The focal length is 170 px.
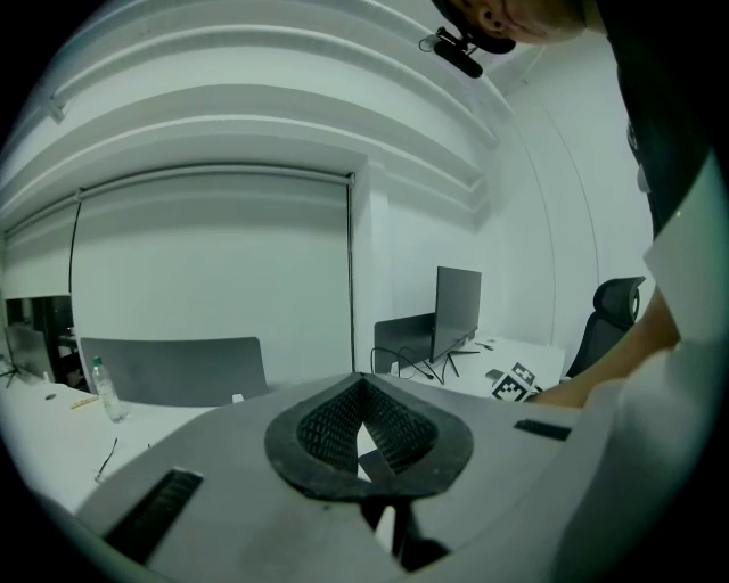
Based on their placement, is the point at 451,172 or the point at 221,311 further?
the point at 451,172

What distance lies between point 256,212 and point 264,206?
4.7 centimetres

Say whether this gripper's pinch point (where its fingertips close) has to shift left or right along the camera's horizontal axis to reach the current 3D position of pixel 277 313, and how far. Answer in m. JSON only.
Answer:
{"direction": "left", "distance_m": 0.407}

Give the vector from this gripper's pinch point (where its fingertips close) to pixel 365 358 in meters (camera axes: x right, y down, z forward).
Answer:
(0.005, 0.293, 0.725)

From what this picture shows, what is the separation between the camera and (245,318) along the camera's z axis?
2.259 ft

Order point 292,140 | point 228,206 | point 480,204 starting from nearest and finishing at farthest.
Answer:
1. point 292,140
2. point 228,206
3. point 480,204

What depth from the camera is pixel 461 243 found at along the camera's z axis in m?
1.075

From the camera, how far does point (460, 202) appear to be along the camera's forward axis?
1.085 m

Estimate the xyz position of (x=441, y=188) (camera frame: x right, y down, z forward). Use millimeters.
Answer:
(523, -676, 983)

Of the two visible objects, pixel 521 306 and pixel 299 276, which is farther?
pixel 521 306

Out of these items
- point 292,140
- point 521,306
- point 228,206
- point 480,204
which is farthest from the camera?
point 480,204

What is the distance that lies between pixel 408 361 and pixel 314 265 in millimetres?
642

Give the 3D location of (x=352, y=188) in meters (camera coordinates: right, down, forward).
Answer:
(-0.056, -0.575, 0.885)

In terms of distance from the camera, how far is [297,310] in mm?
799

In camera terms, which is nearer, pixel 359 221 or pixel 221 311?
pixel 221 311

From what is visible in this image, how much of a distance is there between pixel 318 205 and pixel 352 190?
8.63 inches

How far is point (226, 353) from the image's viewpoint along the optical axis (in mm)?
435

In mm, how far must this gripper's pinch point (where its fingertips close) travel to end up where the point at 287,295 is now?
758

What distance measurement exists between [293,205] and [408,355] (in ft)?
3.018

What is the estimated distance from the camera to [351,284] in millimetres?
919

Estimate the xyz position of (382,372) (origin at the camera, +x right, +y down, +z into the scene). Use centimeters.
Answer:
(8.5, 35.8, 69.5)

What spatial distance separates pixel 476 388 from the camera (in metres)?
0.531

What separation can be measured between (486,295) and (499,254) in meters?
0.332

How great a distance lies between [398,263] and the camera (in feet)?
2.691

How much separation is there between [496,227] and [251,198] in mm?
1604

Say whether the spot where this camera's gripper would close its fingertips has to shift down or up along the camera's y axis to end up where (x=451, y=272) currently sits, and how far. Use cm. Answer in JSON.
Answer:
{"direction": "up", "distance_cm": 12.3}

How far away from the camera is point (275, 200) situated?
73.1 centimetres
